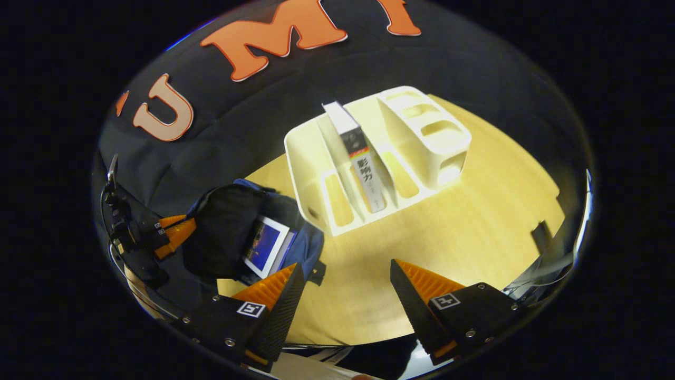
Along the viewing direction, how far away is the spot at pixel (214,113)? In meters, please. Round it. 0.37 meters.
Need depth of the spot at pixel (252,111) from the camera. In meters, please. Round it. 0.43 meters.
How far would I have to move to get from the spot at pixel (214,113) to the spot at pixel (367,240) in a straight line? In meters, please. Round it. 0.62 meters.
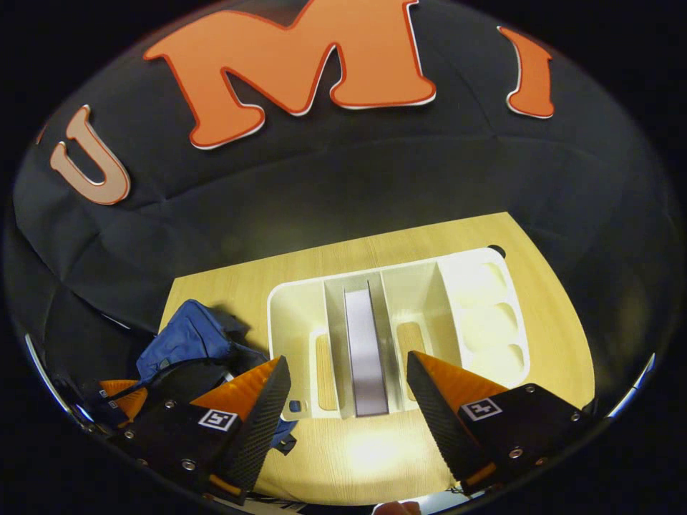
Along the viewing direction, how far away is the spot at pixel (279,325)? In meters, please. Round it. 0.33 meters.
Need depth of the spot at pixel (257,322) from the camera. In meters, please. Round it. 0.49 meters.
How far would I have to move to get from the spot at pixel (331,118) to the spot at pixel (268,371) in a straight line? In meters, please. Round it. 0.34 meters.
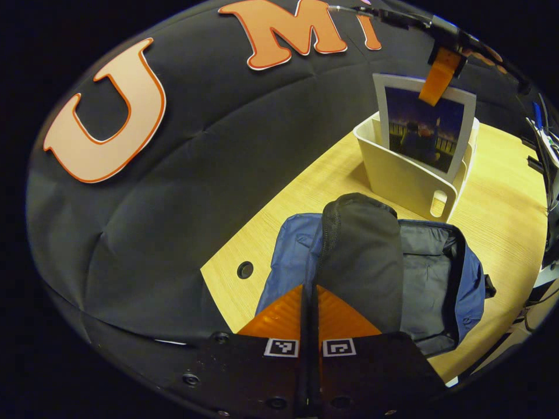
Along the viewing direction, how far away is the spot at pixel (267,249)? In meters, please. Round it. 0.50 meters.
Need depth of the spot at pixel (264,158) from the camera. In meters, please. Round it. 0.48 meters.
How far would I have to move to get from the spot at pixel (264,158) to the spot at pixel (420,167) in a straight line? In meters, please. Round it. 0.38 meters.
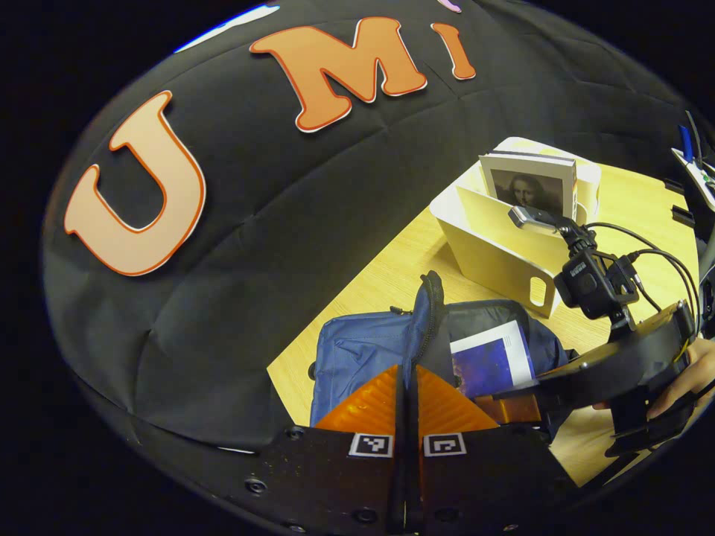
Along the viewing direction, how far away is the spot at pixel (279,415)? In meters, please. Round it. 0.56 meters.
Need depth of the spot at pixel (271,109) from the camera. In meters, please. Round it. 0.29 meters.
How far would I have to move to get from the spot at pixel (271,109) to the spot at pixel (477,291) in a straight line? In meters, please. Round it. 0.55 meters.
